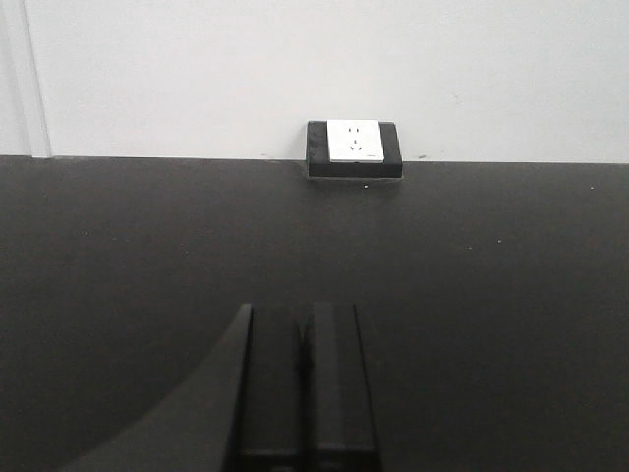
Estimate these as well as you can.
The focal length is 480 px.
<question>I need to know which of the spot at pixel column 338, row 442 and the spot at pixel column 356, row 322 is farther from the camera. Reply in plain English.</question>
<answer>Looks like the spot at pixel column 356, row 322.</answer>
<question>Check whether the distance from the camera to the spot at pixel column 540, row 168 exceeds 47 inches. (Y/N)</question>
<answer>N</answer>
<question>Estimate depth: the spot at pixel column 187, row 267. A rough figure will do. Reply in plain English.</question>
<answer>Estimated at 19 inches.</answer>
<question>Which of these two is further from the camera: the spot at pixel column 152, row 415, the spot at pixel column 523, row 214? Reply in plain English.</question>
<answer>I'd go with the spot at pixel column 523, row 214.</answer>
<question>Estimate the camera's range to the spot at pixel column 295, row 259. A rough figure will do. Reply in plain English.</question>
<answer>The depth is 20 inches.</answer>
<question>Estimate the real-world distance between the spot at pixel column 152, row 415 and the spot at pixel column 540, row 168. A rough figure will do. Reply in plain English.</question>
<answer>~34 inches</answer>
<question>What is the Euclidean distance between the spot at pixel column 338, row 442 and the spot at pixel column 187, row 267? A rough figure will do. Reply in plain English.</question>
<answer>They're about 17 inches apart.</answer>
